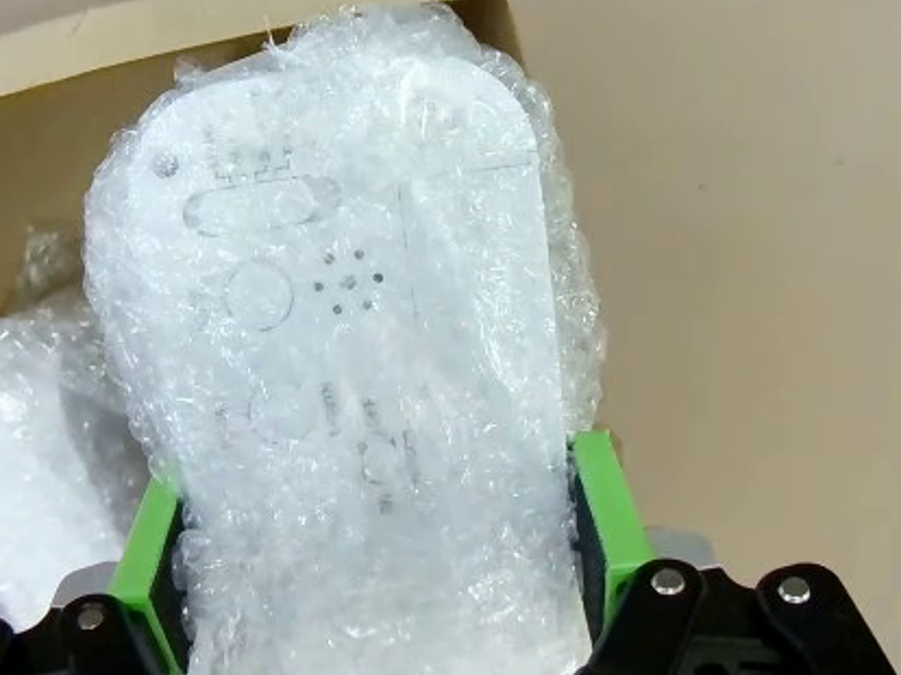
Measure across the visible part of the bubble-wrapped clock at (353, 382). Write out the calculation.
Actual span ≈ 7.4 cm
Edges: (126, 394), (576, 372)
Apparent span = √((576 − 126)² + (394 − 372)²) = 451 px
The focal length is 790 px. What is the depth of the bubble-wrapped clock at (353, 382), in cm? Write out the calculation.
Depth = focal length × actual span / apparent span = 790 × 7.4 / 451 = 13.0 cm
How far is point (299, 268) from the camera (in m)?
0.12
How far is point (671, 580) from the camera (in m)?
0.10
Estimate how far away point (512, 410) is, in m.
0.12
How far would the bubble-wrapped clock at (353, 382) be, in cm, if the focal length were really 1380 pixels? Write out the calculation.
Depth = focal length × actual span / apparent span = 1380 × 7.4 / 451 = 22.6 cm
